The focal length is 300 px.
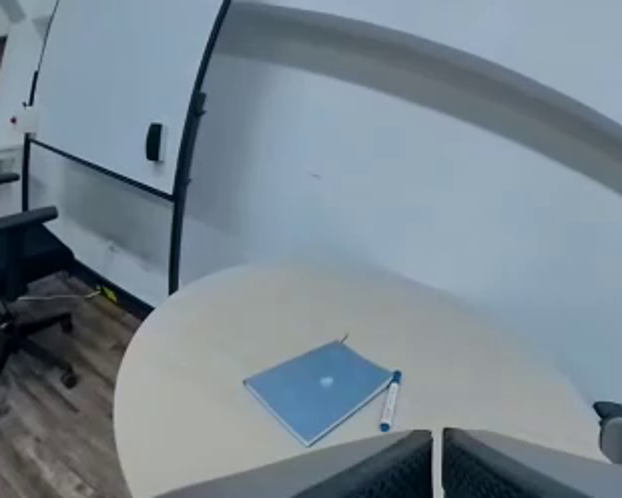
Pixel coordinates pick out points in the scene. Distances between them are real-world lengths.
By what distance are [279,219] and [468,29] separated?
962 millimetres

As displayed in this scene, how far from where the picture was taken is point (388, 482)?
3.06 inches

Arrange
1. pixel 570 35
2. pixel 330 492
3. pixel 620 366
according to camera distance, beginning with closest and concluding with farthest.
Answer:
1. pixel 330 492
2. pixel 570 35
3. pixel 620 366

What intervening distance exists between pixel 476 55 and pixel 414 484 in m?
1.013

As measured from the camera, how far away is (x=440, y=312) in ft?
2.885

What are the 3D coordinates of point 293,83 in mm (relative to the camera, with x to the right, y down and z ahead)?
(-97, -630, 1164)

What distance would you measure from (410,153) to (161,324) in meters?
0.892

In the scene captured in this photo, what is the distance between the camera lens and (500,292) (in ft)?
3.156

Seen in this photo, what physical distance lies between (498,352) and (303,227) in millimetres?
867

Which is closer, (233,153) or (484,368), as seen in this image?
(484,368)

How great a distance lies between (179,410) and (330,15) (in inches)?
43.86

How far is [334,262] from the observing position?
48.57 inches

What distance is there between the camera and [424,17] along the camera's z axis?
0.777 metres

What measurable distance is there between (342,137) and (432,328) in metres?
0.757

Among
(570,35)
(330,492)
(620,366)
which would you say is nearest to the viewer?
(330,492)

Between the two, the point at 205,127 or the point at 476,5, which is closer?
the point at 476,5

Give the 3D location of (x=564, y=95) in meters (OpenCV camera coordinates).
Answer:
(0.684, -0.491, 0.634)

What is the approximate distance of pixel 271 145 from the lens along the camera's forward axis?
1258 mm

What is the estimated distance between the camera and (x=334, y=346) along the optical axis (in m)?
0.635

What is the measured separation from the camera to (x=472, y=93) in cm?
88.2

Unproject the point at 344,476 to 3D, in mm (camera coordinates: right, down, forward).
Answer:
(5, 65, 75)

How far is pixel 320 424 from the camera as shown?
0.432 m

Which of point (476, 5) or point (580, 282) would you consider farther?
point (580, 282)
